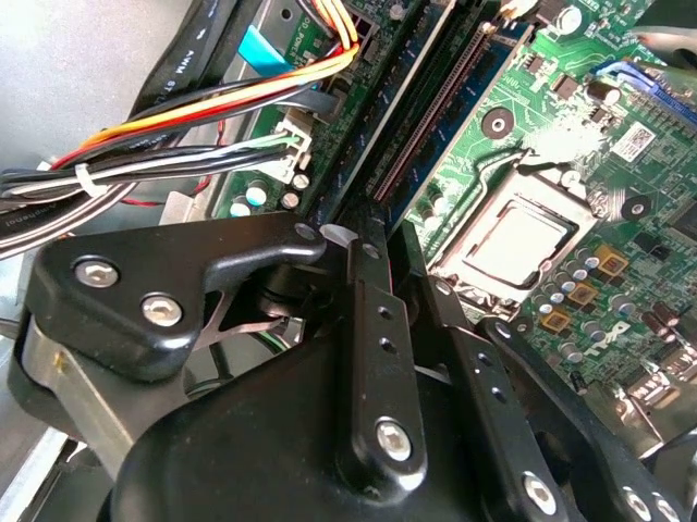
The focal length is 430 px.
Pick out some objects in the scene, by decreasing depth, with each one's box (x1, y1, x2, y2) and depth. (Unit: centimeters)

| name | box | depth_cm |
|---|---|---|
| black cable | [209, 343, 233, 378] | 23.8 |
| green motherboard | [285, 0, 697, 385] | 16.7 |
| blue cable | [591, 61, 697, 126] | 13.8 |
| multicolored wire bundle | [0, 0, 359, 259] | 11.6 |
| blue cable | [239, 26, 294, 77] | 11.0 |
| black cable | [131, 0, 220, 114] | 10.0 |
| black cable | [196, 0, 262, 89] | 9.8 |

